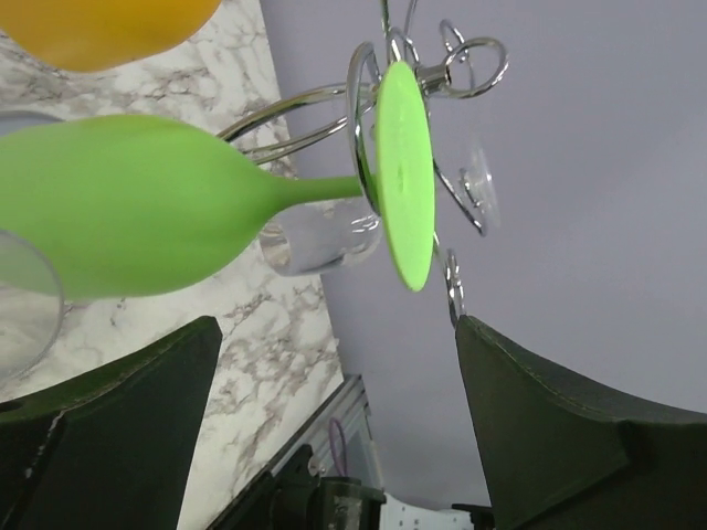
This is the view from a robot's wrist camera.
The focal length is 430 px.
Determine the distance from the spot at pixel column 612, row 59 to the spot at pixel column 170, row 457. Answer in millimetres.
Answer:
About 672 mm apart.
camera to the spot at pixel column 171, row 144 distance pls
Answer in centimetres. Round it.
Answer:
Close to 16 cm.
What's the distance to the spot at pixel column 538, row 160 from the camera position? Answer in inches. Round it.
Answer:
The spot at pixel column 538, row 160 sits about 25 in away.
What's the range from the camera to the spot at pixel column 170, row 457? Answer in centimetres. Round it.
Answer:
The depth is 11 cm.
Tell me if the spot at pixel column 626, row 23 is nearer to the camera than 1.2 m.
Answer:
Yes.
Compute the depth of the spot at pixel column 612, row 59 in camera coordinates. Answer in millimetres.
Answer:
I'd say 559 mm.
